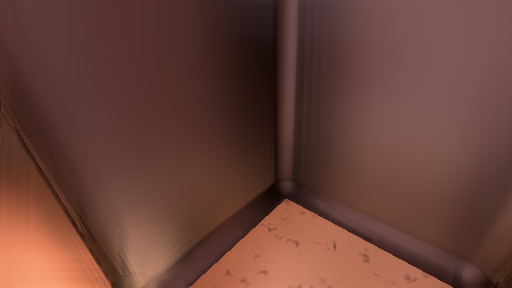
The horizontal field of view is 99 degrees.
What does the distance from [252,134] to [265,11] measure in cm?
22.7

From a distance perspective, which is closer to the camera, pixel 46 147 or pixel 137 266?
pixel 46 147

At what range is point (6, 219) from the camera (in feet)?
0.205

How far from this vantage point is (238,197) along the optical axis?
484 mm

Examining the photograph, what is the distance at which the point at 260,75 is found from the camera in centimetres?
42.4

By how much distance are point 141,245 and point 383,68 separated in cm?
47.0

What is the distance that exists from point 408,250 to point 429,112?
0.885ft

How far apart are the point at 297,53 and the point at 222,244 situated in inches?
16.51

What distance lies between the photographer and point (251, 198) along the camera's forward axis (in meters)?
0.523

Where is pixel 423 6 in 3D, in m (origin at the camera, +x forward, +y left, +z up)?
(0.290, -0.223, 0.183)

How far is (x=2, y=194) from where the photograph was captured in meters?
0.071

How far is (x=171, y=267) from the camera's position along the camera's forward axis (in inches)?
15.40

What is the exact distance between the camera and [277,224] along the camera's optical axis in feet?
1.639

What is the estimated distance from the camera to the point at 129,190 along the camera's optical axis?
297mm

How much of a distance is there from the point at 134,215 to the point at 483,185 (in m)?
0.509

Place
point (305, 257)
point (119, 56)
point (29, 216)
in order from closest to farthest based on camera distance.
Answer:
point (29, 216) < point (119, 56) < point (305, 257)

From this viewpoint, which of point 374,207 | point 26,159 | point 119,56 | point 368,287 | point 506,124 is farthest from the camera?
point 374,207

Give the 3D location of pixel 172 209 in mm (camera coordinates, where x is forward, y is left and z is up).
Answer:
(360, 138, -108)

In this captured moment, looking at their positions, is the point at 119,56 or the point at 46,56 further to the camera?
the point at 119,56

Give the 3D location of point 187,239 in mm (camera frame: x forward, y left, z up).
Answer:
(405, 127, -177)

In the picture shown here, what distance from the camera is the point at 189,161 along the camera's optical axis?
35.7 centimetres

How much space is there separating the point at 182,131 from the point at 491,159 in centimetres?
44.1
